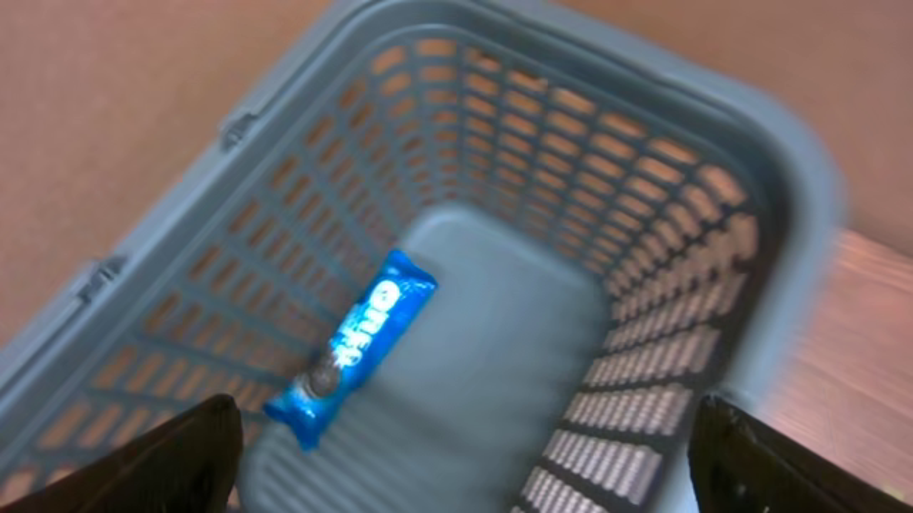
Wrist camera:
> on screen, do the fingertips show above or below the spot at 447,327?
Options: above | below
below
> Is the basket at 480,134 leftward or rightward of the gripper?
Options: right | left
right
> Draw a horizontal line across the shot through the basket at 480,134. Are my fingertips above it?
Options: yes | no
no
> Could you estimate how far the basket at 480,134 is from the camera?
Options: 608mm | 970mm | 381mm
381mm
